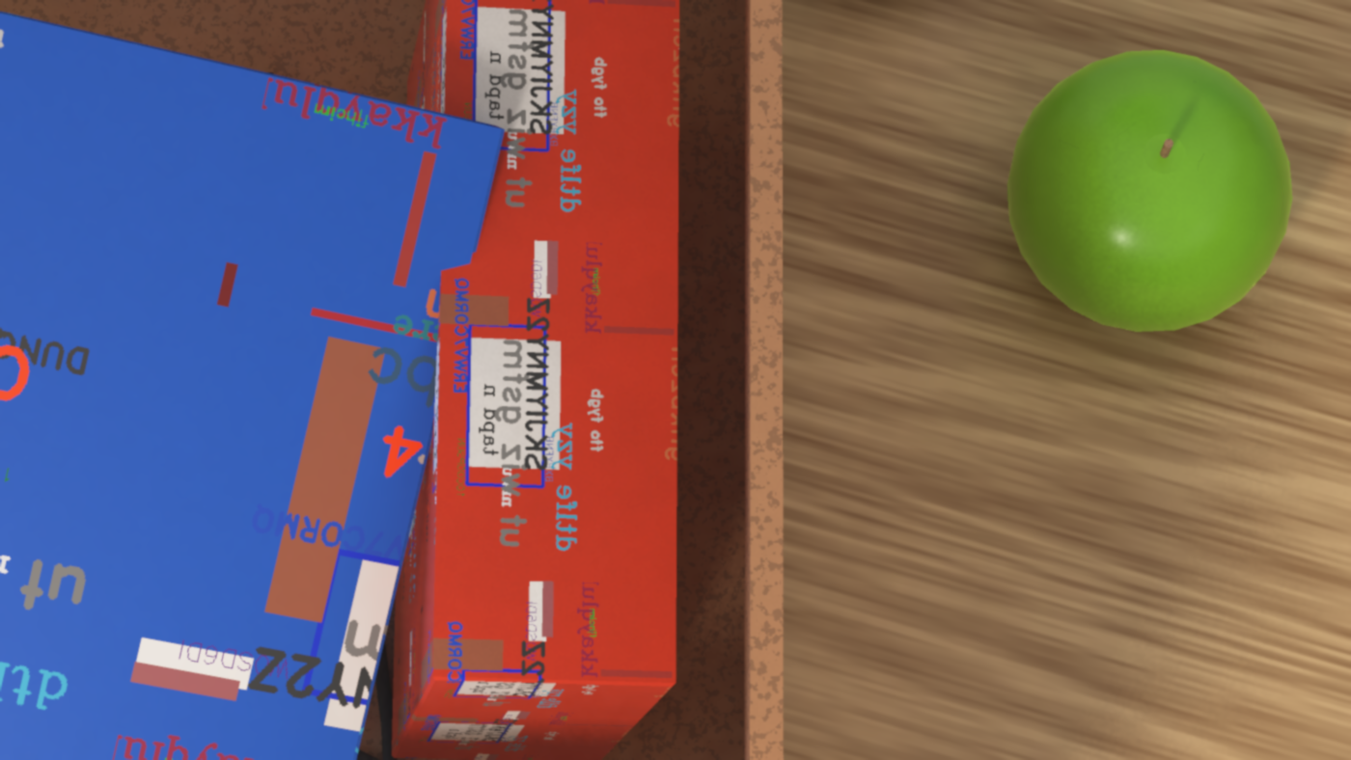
In this picture, how far from the camera is the spot at (1273,510), in metres?

1.064 metres

Does the spot at (732,360) or the spot at (90,35) sit farther from the camera?

the spot at (732,360)

Distance of the spot at (742,610) from the lens, in metres?

1.056 metres

Tell me how far into the scene the spot at (134,137) sits, measured from the camera. Report lengths in metres.

0.889 metres

Find the distance between the spot at (706,268) and the camera. Report lengths in metres.

1.080 metres

Guess how far the spot at (1198,20) is from the lens. Report lengths in metres.

1.099 metres

How far are the spot at (1273,510) and the spot at (732,360) from each other, in metres?

0.165 metres

